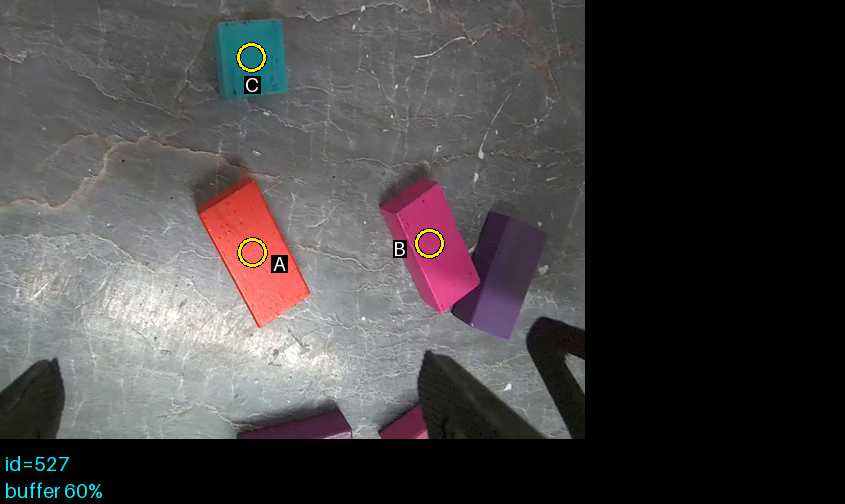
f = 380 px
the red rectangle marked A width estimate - 2.9 cm
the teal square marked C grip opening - 3.1 cm
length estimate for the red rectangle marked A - 6.2 cm
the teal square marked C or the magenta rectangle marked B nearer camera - the teal square
